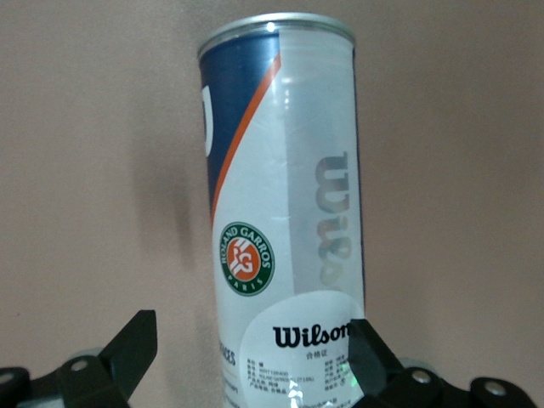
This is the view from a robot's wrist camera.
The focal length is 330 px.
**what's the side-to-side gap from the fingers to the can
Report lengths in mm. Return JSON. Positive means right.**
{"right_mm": 14}

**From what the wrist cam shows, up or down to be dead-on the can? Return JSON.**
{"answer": "up"}

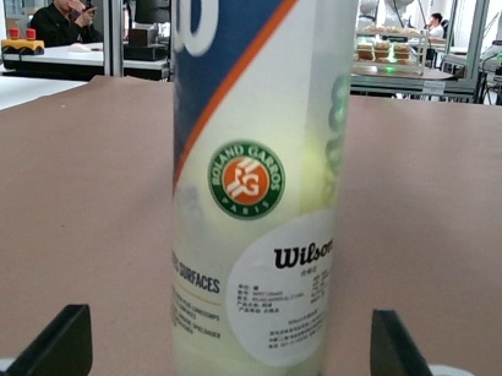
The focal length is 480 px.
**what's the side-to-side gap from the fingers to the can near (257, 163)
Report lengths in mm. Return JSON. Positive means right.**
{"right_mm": 9}

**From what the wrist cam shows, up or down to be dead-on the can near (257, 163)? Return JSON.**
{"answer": "up"}

